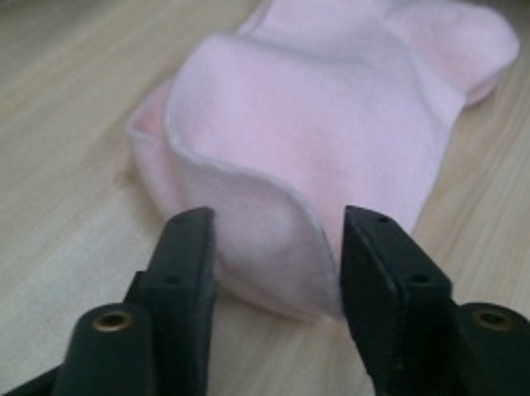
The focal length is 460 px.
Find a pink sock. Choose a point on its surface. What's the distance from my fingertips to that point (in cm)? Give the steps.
Where the fingertips would meet: pixel (273, 246), depth ≈ 11.4 cm
Pink sock: pixel (293, 128), depth ≈ 11.8 cm
Ahead = object depth − fingertip depth = 11.8 − 11.4 = 0.4 cm
Right of the fingertips ≈ 0.6 cm
Down from the fingertips ≈ -3.0 cm
Total distance = √(ahead² + right² + down²) = √(0.4² + 0.6² + (-3.0)²) = 3.1 cm
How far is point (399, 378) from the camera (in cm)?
7.2
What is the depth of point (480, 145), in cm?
17.3
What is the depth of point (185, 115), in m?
0.11
